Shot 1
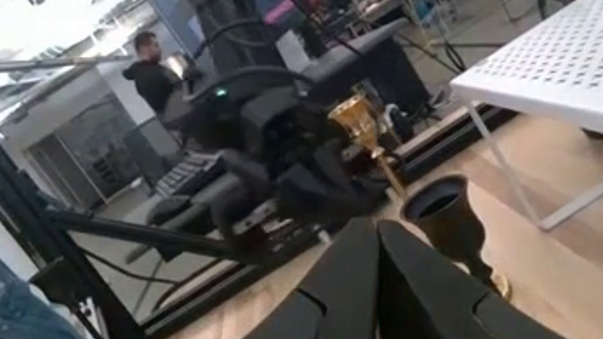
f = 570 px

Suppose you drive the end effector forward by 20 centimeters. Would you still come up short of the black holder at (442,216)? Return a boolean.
False

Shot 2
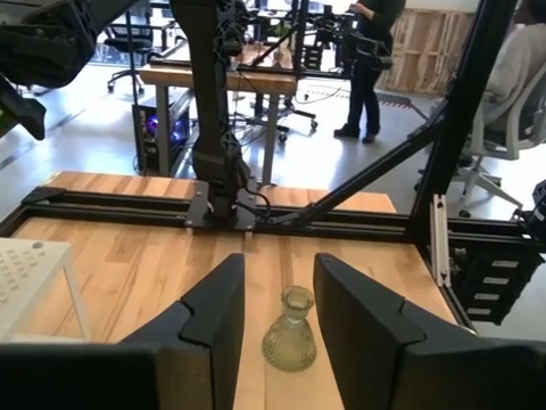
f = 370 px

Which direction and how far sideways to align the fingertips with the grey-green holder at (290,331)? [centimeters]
Right by 4.3 centimeters

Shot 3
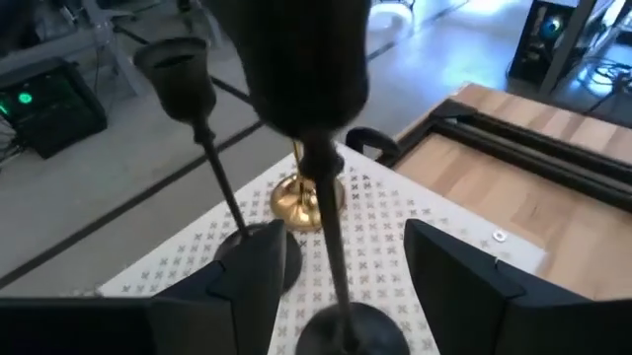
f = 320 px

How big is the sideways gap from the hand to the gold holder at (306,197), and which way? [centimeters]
Left by 2.1 centimeters

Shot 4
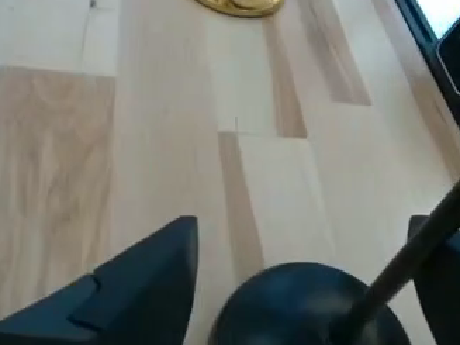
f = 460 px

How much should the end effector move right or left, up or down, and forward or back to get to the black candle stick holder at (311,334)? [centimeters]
Right by 0.6 centimeters; down by 5.3 centimeters; forward by 2.9 centimeters

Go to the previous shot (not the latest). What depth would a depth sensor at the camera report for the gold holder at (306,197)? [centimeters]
27.7 centimeters

